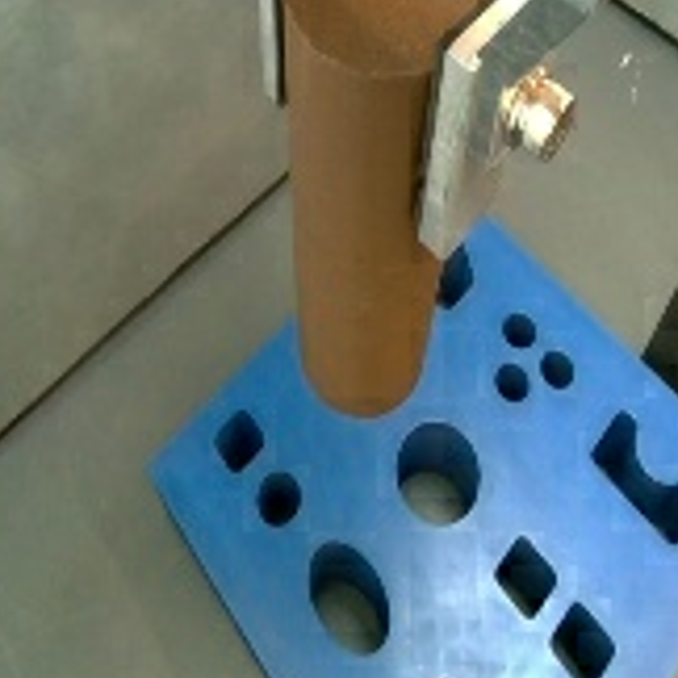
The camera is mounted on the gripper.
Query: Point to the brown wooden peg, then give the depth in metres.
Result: [362, 169], 0.125 m
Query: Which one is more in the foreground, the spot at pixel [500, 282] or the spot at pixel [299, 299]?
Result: spot at pixel [299, 299]
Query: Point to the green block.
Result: green block not visible
